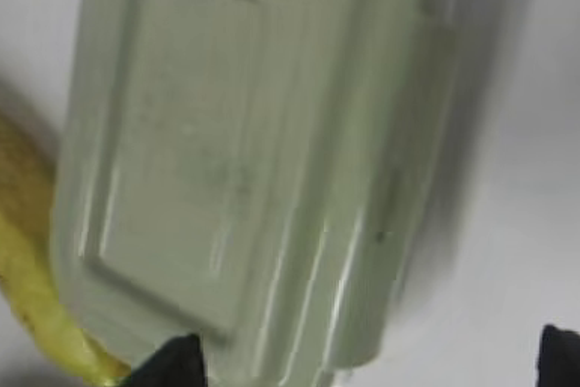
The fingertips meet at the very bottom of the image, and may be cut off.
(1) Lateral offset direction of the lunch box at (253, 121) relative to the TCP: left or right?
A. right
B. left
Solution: B
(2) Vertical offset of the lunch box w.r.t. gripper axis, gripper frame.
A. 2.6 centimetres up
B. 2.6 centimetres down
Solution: A
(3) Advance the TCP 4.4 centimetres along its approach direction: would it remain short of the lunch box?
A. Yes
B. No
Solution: A
